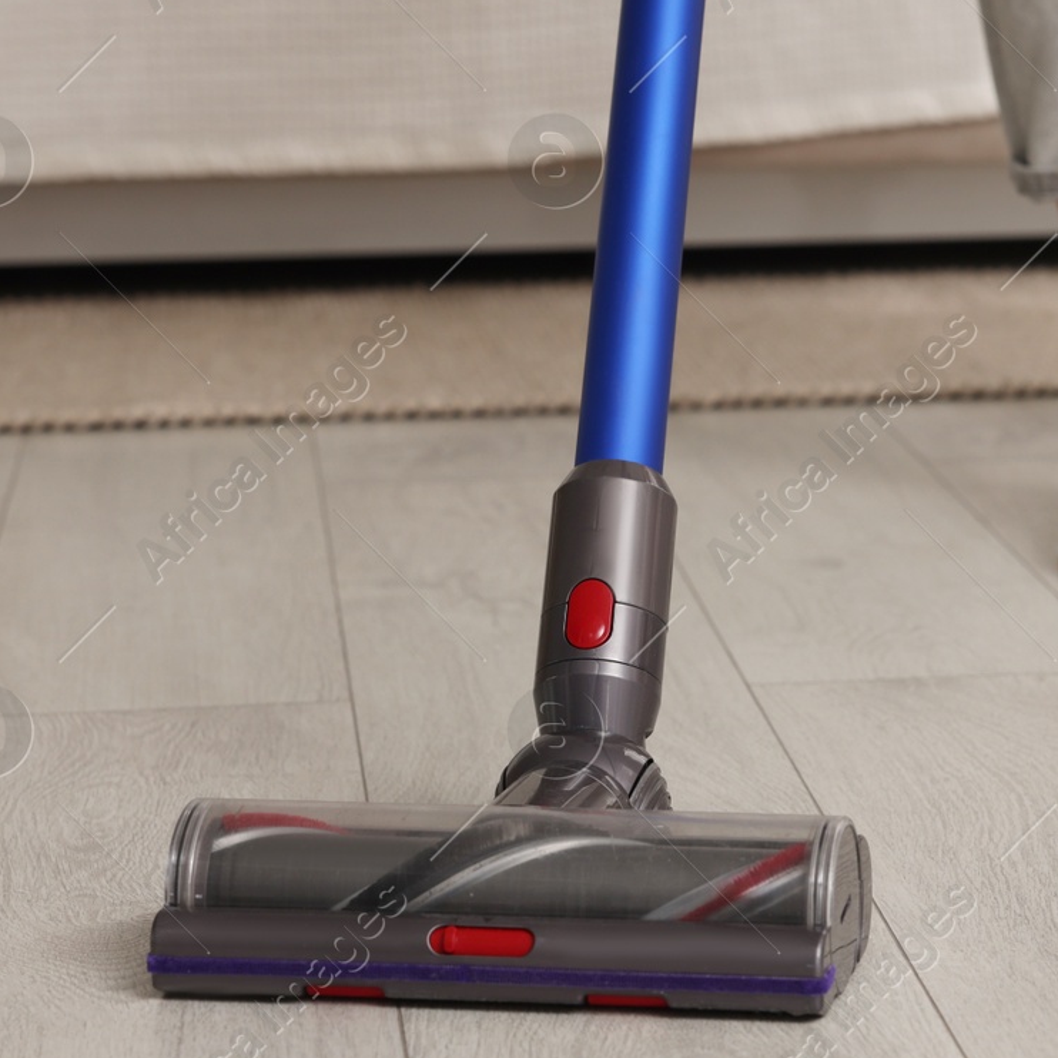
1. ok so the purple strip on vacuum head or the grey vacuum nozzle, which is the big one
The purple strip on vacuum head
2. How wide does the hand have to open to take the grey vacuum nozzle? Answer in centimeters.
4.5 cm
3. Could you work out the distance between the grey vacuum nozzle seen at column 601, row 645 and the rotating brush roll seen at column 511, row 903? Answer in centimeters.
11.5 cm
